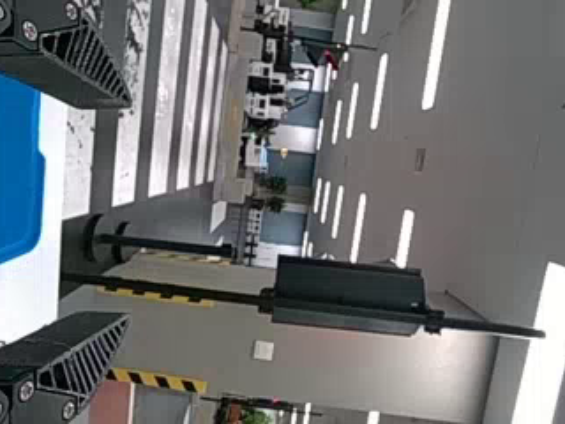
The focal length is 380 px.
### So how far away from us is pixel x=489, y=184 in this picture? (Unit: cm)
290.5 centimetres

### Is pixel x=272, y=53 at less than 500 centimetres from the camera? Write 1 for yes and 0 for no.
0

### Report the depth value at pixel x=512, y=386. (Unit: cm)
234.1 centimetres

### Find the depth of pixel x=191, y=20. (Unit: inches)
153.6 inches

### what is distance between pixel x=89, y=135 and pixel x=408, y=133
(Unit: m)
3.957 metres

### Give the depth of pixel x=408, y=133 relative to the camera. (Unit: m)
4.963 metres

